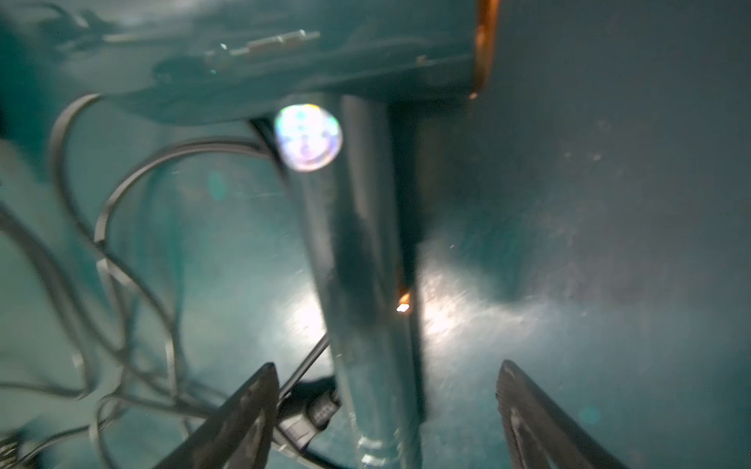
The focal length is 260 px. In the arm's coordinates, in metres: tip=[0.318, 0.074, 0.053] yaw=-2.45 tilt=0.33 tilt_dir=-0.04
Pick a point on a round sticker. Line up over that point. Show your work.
Round sticker: at (309, 131)
Where the gripper would land: (393, 355)
Offset right in the image ≈ -0.022 m
Offset up in the image ≈ 0.078 m
Image right, in the arm's axes = (cos(yaw), sin(yaw)) = (cos(-2.45), sin(-2.45)) = (-0.770, -0.638)
Image up, in the arm's axes = (-sin(yaw), cos(yaw)) = (0.638, -0.770)
Move = offset right * image right + offset up * image up = -0.022 * (-0.770, -0.638) + 0.078 * (0.638, -0.770) = (0.067, -0.046) m
Goal = tip + move = (0.318, 0.074) + (0.067, -0.046) = (0.385, 0.028) m
Distance to move = sqrt(0.067^2 + (-0.046)^2) = 0.081 m
Lined up already (within 0.02 m)? 0.081 >= 0.02, so no
